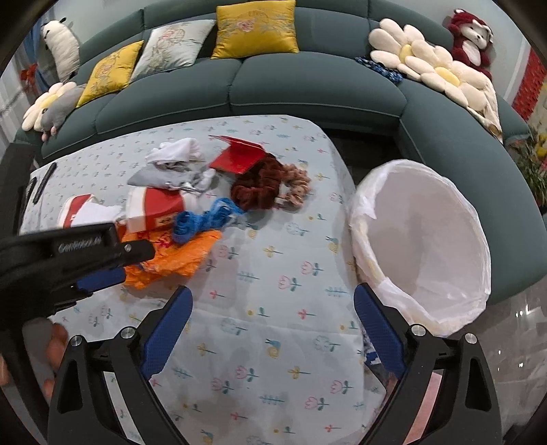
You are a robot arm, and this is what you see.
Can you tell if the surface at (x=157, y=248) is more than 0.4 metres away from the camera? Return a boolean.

False

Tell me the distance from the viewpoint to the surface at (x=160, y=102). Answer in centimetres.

~64.7 centimetres.

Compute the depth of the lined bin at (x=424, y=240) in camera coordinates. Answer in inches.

~13.9 inches.

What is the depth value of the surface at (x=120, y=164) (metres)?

~0.339 metres.

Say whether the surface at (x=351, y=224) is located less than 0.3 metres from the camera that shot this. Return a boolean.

True

